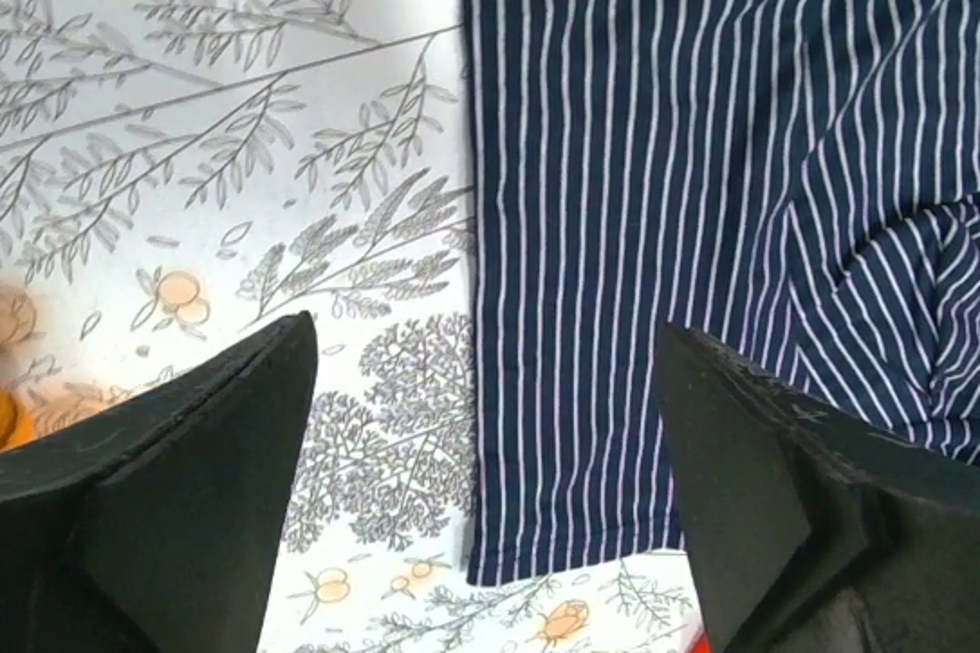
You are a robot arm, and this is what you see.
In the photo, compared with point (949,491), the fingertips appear higher.
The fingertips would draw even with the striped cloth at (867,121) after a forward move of 10.0 cm.
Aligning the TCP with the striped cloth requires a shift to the right.
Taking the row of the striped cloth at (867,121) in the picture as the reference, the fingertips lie below it.
